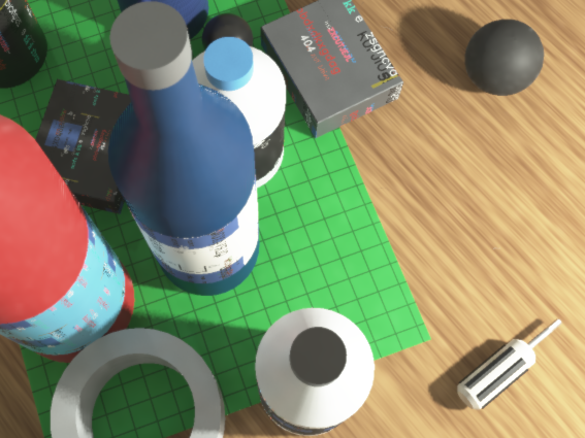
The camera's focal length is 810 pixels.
Input: How far from the camera would you say the box at pixel (83, 141) is?
Output: About 58.8 cm
Input: In this picture, how far from the camera is the bottle at pixel (313, 371)?
Output: About 42.5 cm
Input: I'd like the distance from the camera to the spot at pixel (10, 262).
Output: About 34.9 cm
Input: What distance separates the bottle at pixel (313, 371) from the box at pixel (83, 141)?
Output: About 26.9 cm
Input: Please tell me the depth of the spot at pixel (447, 115) as seen from the camera.
Output: About 63.4 cm
